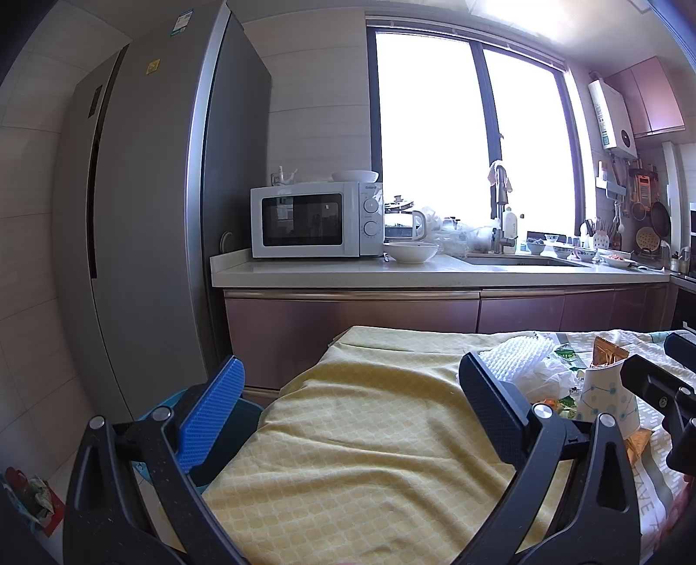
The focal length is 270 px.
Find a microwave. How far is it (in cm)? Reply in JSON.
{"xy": [305, 218], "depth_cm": 86.3}
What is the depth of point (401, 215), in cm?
116.3
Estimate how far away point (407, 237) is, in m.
1.164
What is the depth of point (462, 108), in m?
1.185
